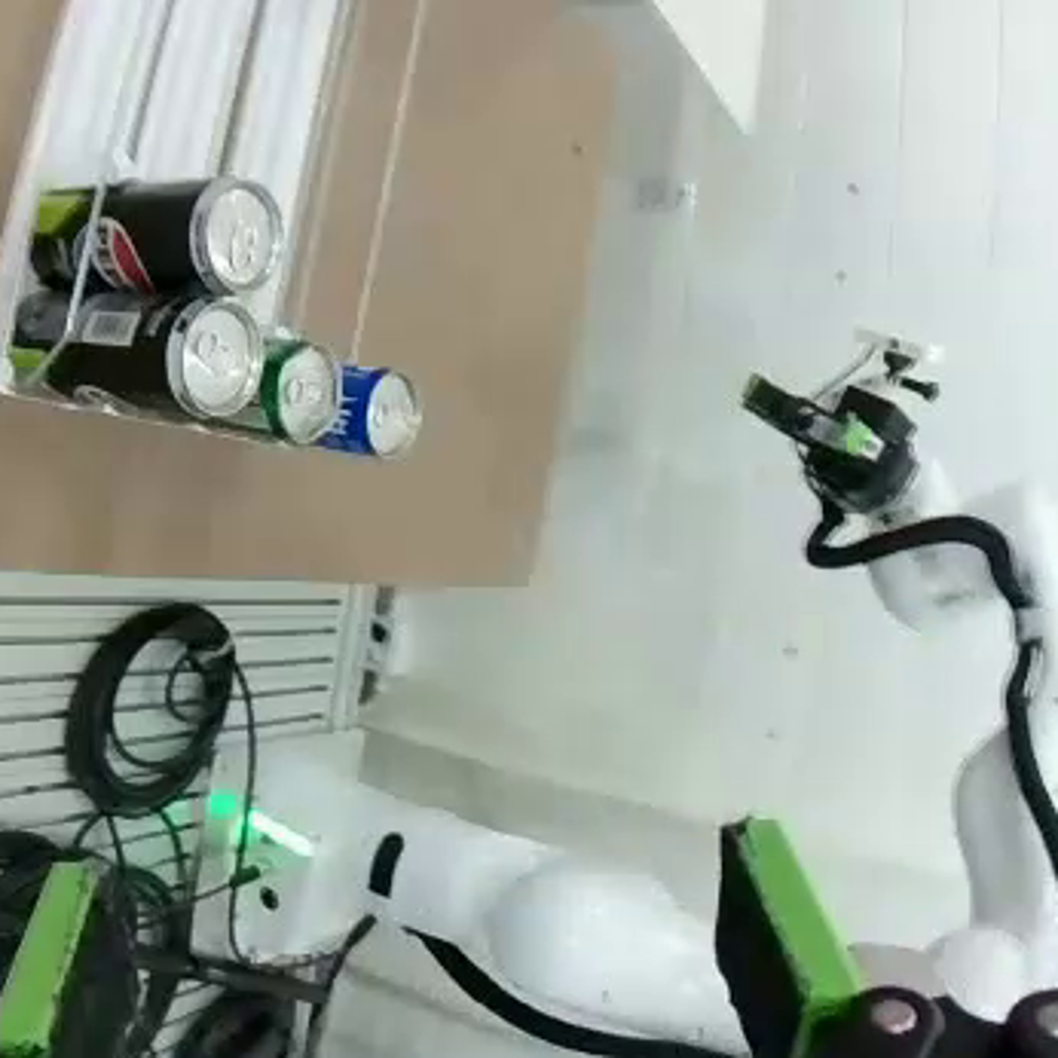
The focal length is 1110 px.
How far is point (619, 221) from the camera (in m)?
2.190
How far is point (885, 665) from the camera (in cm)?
185.5
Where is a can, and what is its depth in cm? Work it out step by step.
Location: (377, 423)
Edge pixels: (362, 455), (389, 371)
Apparent size = √((389 − 362)² + (455 − 371)²) = 88 px
Physical size ≈ 5.0 cm
Distance from the camera = focal length × physical size / apparent size = 1110 × 5.0 / 88 = 63.1 cm
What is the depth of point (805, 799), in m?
1.894
